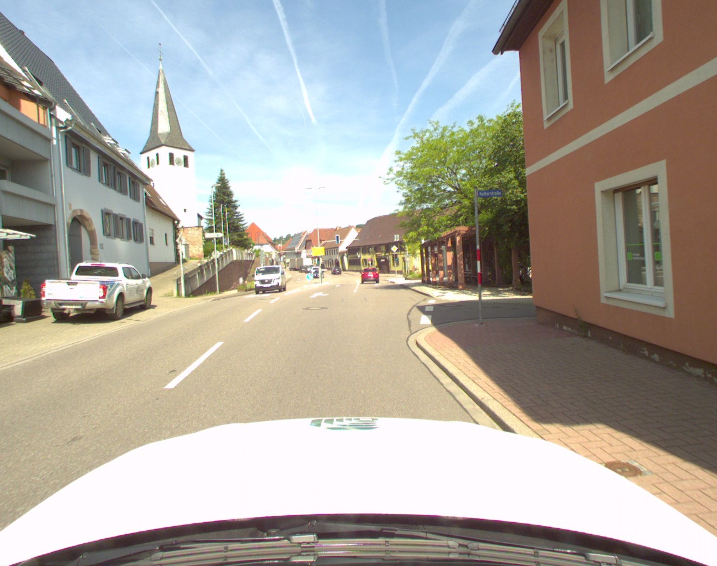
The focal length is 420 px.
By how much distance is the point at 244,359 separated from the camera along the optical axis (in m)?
6.53

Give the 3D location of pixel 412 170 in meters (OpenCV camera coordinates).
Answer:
(3.18, -6.73, 24.98)

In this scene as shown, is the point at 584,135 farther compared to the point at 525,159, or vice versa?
the point at 525,159

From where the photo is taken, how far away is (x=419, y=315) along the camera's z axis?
1125cm

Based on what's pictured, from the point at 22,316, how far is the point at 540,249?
13.9 m

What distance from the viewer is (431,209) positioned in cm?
2533

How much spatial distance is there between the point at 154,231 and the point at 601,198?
32.3 metres

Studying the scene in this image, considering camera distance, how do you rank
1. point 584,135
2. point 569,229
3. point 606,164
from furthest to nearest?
point 569,229 > point 584,135 > point 606,164

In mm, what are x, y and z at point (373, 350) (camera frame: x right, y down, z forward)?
(231, 1118, 7196)

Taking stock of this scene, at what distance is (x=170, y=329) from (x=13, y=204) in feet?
29.1

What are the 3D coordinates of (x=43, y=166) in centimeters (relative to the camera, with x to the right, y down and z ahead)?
(-1300, -473, 1637)

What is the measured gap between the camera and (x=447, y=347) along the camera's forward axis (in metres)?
6.88

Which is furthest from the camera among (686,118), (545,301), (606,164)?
(545,301)

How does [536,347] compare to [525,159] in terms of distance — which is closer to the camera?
[536,347]

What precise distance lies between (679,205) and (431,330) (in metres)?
5.17

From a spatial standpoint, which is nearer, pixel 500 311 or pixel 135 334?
pixel 135 334

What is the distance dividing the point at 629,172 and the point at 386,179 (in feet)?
64.5

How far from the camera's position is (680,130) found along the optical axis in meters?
4.39

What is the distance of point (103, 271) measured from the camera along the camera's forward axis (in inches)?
526

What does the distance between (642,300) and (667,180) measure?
1448mm

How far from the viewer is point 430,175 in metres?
23.0

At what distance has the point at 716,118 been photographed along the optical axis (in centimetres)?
392

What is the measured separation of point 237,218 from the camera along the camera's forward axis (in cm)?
7268
